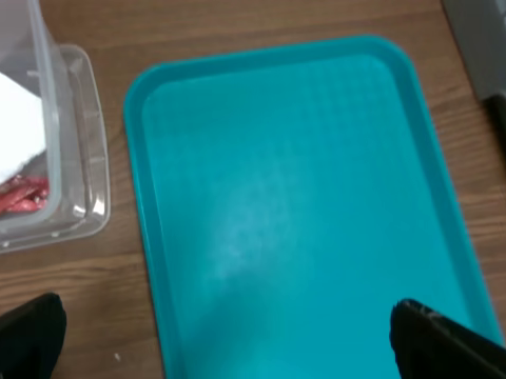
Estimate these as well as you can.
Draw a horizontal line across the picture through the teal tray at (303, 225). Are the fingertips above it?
No.
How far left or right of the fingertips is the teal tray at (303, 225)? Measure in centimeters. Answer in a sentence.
To line the gripper up with the teal tray at (303, 225), it needs to move 7.0 cm right.
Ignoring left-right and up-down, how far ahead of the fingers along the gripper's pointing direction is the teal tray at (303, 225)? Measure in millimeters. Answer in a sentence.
Measured along the approach axis, the fingertips are short of the teal tray at (303, 225) by 210 mm.
